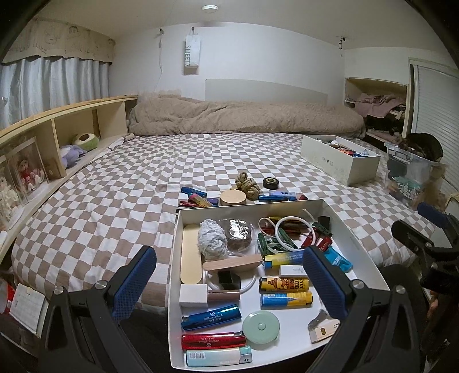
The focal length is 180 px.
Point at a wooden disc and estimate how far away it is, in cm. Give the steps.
Pixel: (233, 197)
Endpoints: (219, 198), (246, 196)
Size in pixels = √((246 − 219)² + (198 − 196)²) = 27 px
Real size ≈ 6.7 cm
Depth = focal length × real size ÷ size in pixels = 180 × 6.7 ÷ 27 = 44.7 cm
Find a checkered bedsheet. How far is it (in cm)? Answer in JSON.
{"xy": [100, 207], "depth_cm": 38.3}
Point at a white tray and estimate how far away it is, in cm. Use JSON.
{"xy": [370, 266], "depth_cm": 21.0}
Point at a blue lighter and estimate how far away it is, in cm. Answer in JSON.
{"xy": [193, 191], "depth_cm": 49.0}
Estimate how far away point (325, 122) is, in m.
1.120
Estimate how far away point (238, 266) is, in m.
0.251
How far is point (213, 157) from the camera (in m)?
0.748
